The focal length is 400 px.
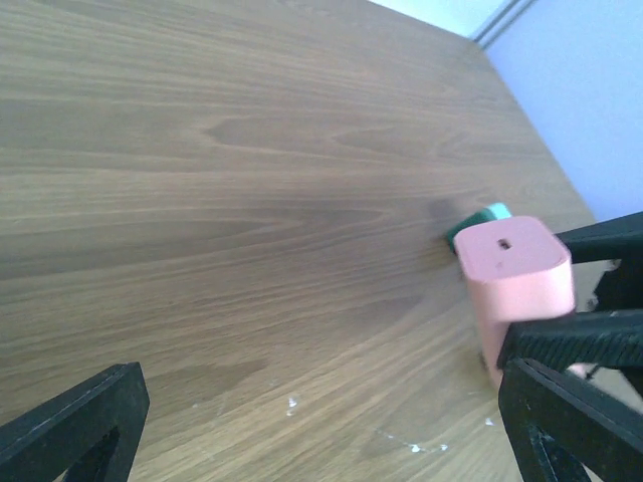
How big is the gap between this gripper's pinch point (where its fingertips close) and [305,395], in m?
0.118

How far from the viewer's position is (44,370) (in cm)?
15.1

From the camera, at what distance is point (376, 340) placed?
0.246m

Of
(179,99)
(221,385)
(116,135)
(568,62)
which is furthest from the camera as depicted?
(568,62)

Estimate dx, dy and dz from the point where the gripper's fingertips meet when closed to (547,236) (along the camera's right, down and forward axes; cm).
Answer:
(6.7, -3.7, 2.2)

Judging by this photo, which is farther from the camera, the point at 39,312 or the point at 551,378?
the point at 39,312

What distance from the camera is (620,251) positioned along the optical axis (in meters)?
0.141

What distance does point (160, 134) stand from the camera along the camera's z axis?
0.231m

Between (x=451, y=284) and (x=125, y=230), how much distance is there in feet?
0.781

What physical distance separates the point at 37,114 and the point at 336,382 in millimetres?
208

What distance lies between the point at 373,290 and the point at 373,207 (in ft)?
0.240

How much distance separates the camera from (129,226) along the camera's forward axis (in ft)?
0.642

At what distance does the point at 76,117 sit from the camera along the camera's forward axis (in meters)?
0.207

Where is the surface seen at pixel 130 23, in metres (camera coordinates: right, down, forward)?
(-0.126, -0.147, 0.259)

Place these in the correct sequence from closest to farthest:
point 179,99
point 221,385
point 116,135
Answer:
point 221,385 < point 116,135 < point 179,99

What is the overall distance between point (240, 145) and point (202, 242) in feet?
0.267

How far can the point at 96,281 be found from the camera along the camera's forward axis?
17.6 centimetres

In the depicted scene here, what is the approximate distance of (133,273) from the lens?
186 millimetres

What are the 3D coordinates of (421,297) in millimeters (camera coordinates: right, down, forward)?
(74, 38, 288)

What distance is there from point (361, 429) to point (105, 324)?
139mm

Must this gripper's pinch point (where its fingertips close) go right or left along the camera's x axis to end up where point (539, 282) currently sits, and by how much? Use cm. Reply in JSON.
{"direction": "right", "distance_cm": 5.7}

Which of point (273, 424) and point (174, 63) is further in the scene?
point (174, 63)

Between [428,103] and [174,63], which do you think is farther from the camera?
[428,103]

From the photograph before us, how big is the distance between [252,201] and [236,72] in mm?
115

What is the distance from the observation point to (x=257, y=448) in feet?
0.589

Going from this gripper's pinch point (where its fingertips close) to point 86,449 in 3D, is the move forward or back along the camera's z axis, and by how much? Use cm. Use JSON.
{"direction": "back", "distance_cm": 2.4}

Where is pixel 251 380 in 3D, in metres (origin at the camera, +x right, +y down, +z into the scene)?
(-0.034, 0.066, 0.193)
